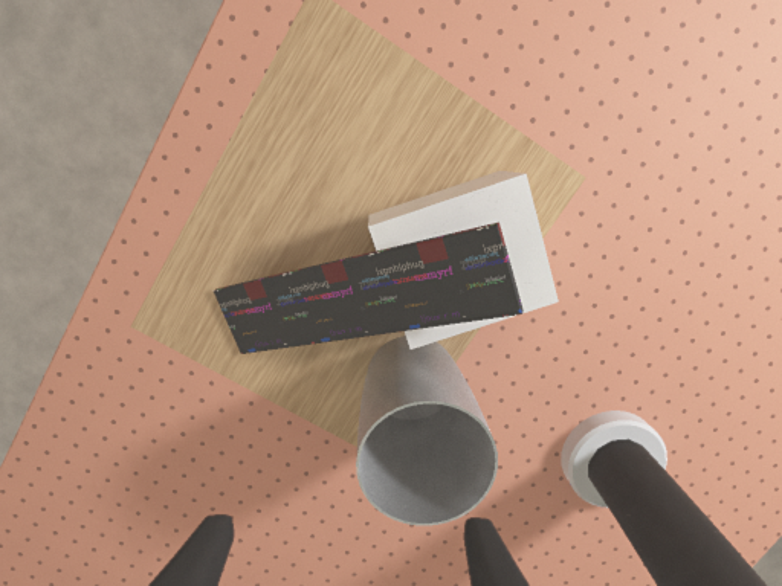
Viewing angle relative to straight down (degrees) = 15 degrees
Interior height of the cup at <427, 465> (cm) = 12.5 cm
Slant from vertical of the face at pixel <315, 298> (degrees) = 63 degrees
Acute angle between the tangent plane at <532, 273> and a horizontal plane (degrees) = 0 degrees
